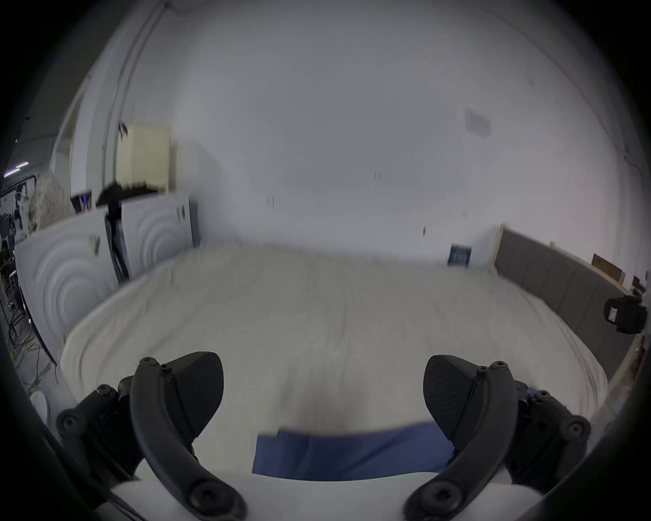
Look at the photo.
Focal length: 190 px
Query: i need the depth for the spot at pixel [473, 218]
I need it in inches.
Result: approximately 40.4in
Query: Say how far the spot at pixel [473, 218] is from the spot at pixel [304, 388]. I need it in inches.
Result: approximately 53.3in
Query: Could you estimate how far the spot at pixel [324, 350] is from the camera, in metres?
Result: approximately 0.428m
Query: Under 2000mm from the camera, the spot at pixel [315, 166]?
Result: yes
